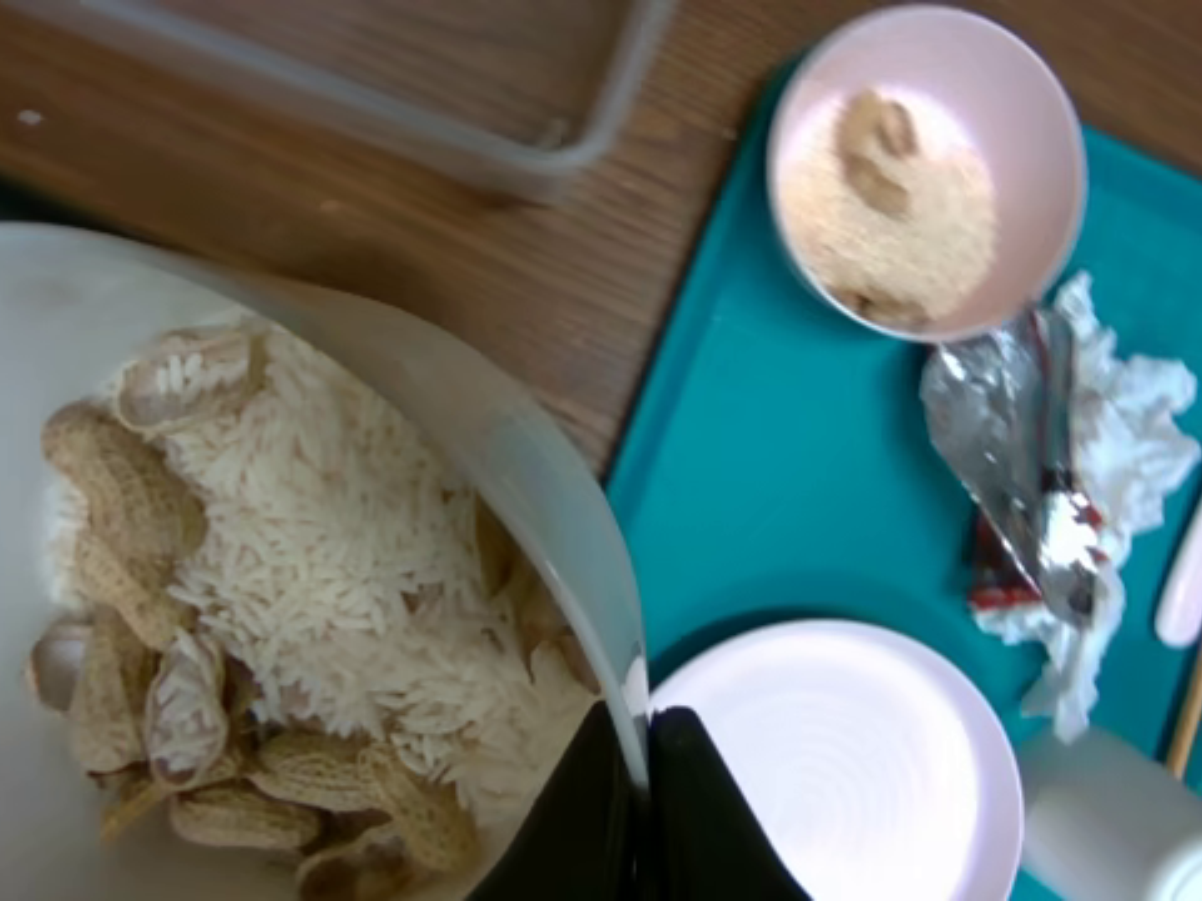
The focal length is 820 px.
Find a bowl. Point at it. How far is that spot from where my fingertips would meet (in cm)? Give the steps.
Where the fingertips would meet: pixel (636, 740), depth ≈ 9.5 cm
Bowl: pixel (927, 53), depth ≈ 30.9 cm
Ahead = object depth − fingertip depth = 30.9 − 9.5 = 21.4 cm
Right of the fingertips ≈ 10.9 cm
Down from the fingertips ≈ -18.6 cm
Straight-line distance = √(ahead² + right² + down²) = √(21.4² + 10.9² + (-18.6)²) = 30.4 cm
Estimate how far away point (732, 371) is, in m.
0.336
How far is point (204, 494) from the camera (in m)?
0.114
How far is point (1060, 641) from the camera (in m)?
0.330
